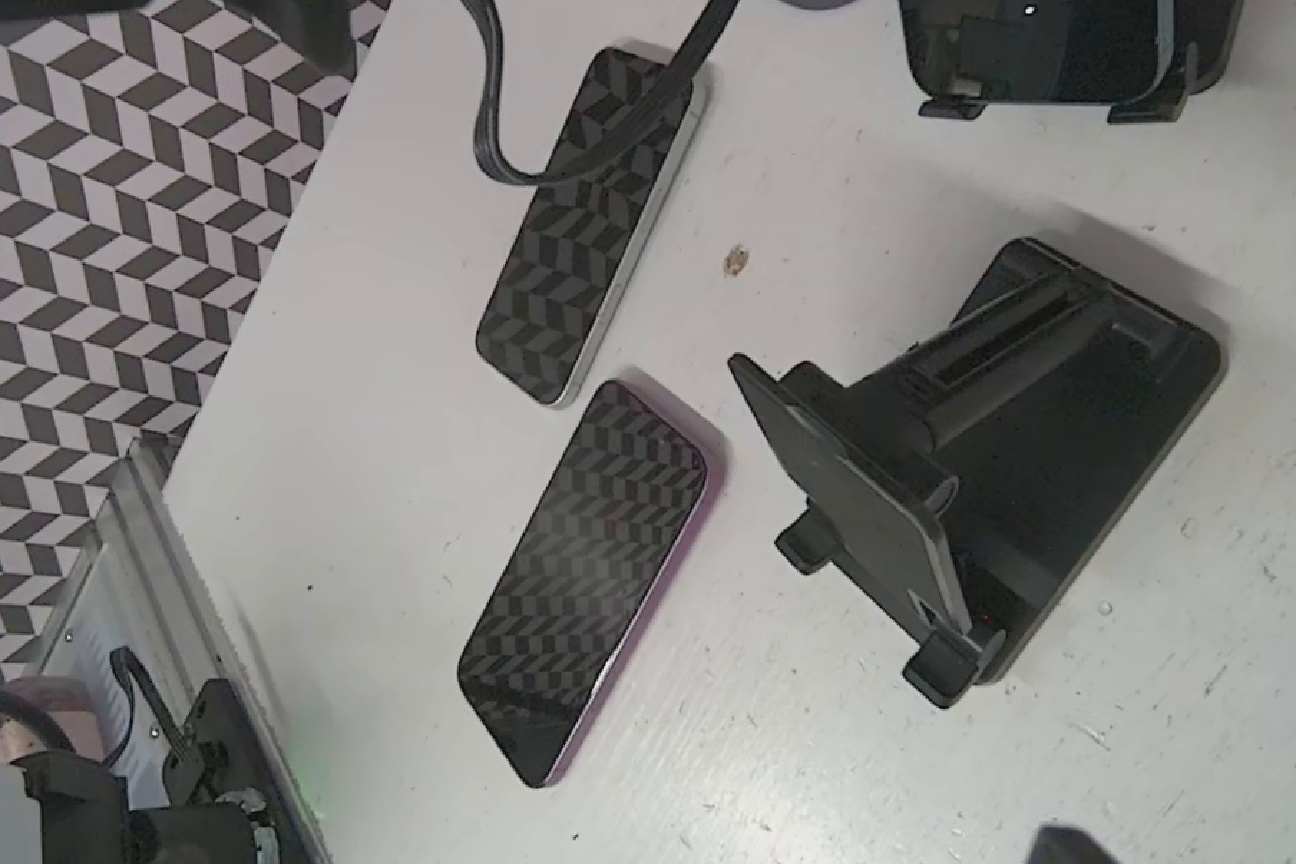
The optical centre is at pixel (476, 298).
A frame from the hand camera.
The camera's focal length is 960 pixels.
Q: in camera coordinates (x right, y down, z forward), what is the position of the dark phone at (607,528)? use cm.
A: (1.5, 6.2, 37.9)
